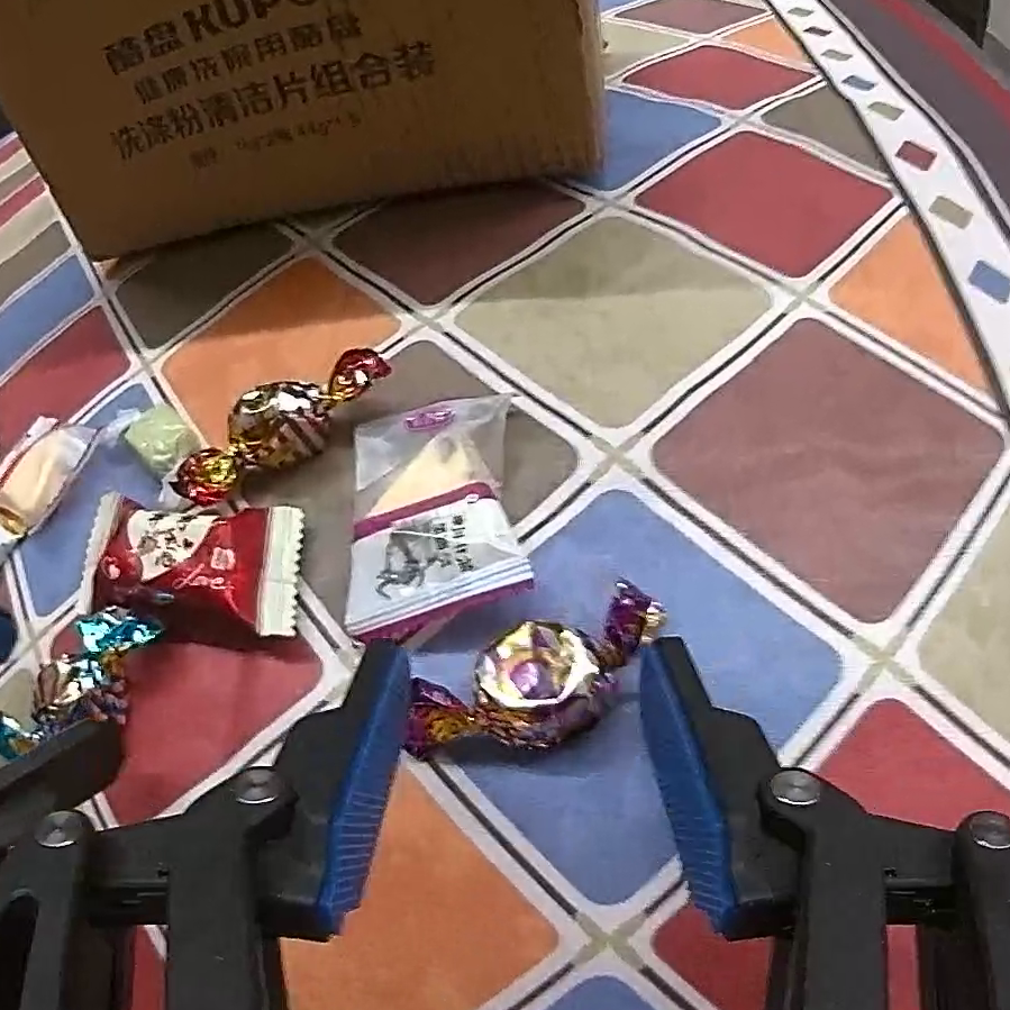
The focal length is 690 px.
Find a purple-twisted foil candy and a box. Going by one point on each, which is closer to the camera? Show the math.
Purple-twisted foil candy: at (548, 680), depth ≈ 11.8 cm
Box: at (336, 1), depth ≈ 17.1 cm
Comparison: 11.8 < 17.1
Answer: purple-twisted foil candy
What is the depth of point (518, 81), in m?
0.193
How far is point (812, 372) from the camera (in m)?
0.165
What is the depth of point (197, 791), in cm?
12.9
